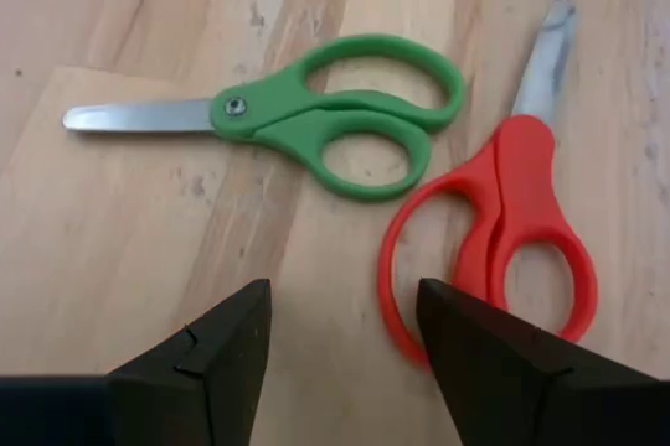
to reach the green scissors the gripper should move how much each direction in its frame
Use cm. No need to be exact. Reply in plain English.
Move the gripper 2 cm to the left, 5 cm up and 2 cm forward.
